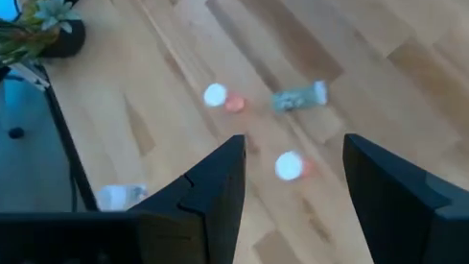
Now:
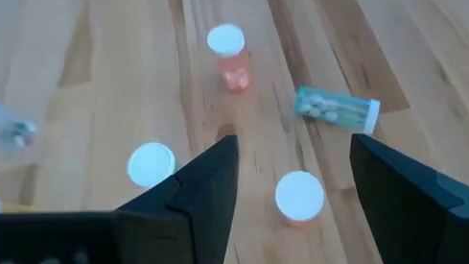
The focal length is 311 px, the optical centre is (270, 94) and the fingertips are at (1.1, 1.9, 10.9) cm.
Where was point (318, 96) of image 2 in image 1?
[287, 93]
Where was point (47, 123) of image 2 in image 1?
[148, 180]
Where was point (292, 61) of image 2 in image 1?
[266, 78]
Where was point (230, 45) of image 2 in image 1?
[220, 97]
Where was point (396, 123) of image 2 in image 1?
[341, 86]
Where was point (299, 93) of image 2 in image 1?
[276, 97]
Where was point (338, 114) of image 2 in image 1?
[303, 99]
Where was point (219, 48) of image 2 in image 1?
[214, 102]
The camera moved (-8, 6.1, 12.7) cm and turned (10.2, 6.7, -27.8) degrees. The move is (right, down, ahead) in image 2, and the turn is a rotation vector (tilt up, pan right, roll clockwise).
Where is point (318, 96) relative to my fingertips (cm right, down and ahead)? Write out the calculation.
In image 1: (287, 93)
Lens distortion: small
Without the rotation = (287, 93) rotated by (-10.2, -6.7, 27.8) degrees = (237, 146)
Disparity in x = 237 - 318 = -81 px
Pixels from centre = 237 - 270 = -33 px
Depth = (focal length * move right - pixels from centre * move ahead) / disparity = (311 * (-8) - (-33) * 12.7) / (-81) = (-2488 - (-419.1)) / (-81) = -2068.9 / (-81) = 25.5 cm
Right of the camera = (x - centre x) * depth / focal length = (318 - 270) * 25.5 / 311 = 3.9 cm
Down from the camera = (y - centre y) * depth / focal length = (96 - 94) * 25.5 / 311 = 0.2 cm
From the fingertips = (right, down, depth) - fingertips = (3.9, 0.2, 25.5) - (1.1, 1.9, 10.9) = (2.8, -1.7, 14.6) cm
If I closed now, would that point be between the fingertips? no
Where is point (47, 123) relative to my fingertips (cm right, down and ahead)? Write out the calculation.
In image 1: (148, 180)
Lens distortion: small
Without the rotation = (148, 180) rotated by (-10.2, -6.7, 27.8) degrees = (54, 162)
Disparity in y = 162 - 123 = 39 px
Pixels from centre = 162 - 94 = 68 px
Depth = (focal length * move down - pixels from centre * move ahead) / disparity = (311 * 6.1 - 68 * 12.7) / 39 = (1897.1 - 863.6) / 39 = 1033.5 / 39 = 26.5 cm
Right of the camera ~ -19.3 cm
Down from the camera ~ 2.5 cm
From the fingertips = (right, down, depth) - fingertips = (-19.3, 2.5, 26.5) - (1.1, 1.9, 10.9) = (-20.4, 0.6, 15.6) cm
If I closed now, would that point be between the fingertips? no
